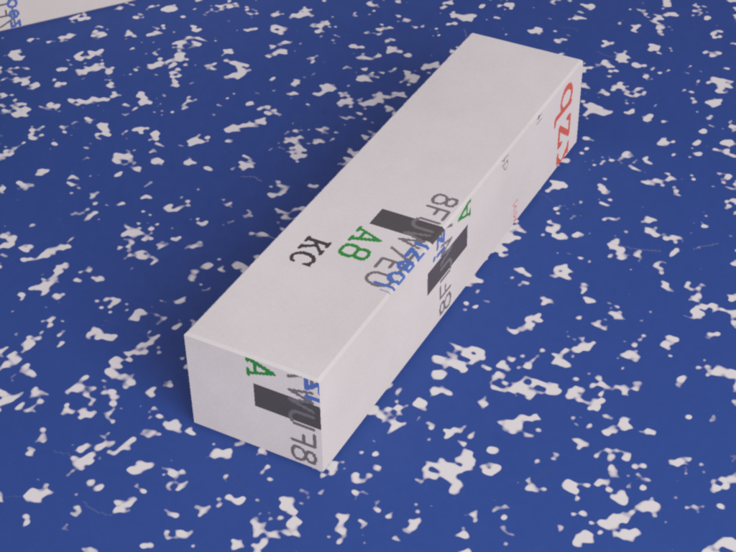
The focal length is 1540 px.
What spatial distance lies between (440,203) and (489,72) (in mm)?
78

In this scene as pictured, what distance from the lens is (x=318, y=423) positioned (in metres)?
0.41

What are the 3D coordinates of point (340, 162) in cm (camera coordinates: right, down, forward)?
(-1.0, -4.0, 54.2)

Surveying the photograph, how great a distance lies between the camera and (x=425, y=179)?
0.47m

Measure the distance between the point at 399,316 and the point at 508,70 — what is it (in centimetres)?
12.1

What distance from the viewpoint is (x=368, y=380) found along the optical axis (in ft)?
1.42

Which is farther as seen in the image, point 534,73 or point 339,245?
point 534,73

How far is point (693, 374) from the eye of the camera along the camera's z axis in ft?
1.49

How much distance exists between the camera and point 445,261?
0.46 meters

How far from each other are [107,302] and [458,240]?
11.2 centimetres

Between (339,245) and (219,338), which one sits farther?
(339,245)

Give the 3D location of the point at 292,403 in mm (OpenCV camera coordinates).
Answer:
(-20, 34, 413)

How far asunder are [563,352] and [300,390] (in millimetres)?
94

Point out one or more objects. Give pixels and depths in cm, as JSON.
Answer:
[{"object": "box", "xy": [382, 252], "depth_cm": 44.5}]

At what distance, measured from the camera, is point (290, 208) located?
1.709ft

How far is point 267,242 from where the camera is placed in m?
0.51

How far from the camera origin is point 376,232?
452 millimetres
